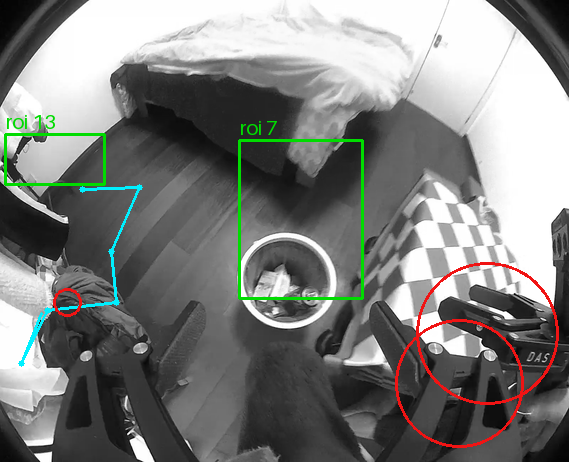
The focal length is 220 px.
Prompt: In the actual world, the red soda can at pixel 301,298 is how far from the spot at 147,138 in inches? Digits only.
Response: 52

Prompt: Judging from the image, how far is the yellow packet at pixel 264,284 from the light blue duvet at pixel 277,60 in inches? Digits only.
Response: 28

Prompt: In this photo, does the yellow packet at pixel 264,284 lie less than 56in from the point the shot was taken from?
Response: yes

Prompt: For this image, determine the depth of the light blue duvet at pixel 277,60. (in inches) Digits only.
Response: 20

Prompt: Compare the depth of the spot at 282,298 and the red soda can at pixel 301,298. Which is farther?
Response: spot at 282,298

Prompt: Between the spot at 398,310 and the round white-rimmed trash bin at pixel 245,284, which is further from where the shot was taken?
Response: round white-rimmed trash bin at pixel 245,284

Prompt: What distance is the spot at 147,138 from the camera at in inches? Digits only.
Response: 42

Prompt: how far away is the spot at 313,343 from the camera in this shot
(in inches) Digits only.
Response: 28

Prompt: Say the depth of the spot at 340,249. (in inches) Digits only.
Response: 35

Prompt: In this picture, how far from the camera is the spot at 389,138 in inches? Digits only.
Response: 53

